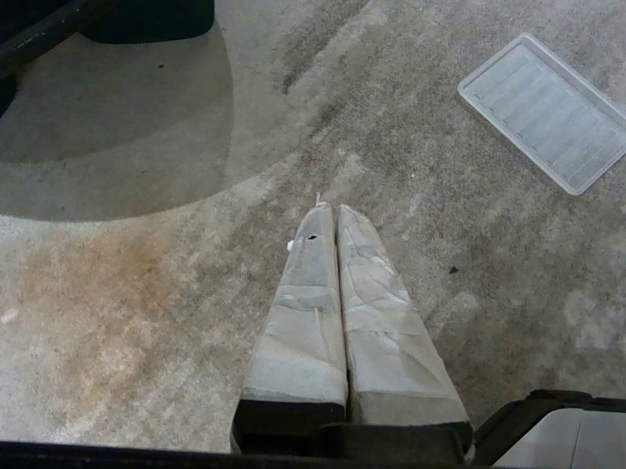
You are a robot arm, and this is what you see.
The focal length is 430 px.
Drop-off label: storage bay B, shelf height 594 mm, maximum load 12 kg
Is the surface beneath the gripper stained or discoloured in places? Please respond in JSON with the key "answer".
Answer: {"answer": "yes"}
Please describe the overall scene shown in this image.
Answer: The image looks down at a mottled grey and brown floor, with two pale, wrapped gripper fingers extending from the bottom edge. A translucent rectangular plastic tray lies on the floor at the upper right. Dark objects are partly visible in the upper left corner, and a black and white object is partly visible in the lower right corner.
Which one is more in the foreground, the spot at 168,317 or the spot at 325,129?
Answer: spot at 168,317
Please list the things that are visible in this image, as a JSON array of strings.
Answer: ["two gripper fingers wrapped in pale material", "translucent rectangular plastic tray", "stained grey and brown floor", "dark object in the upper left corner", "black and white object in the lower right corner"]
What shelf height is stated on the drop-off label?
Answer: The stated shelf height is 594 mm.
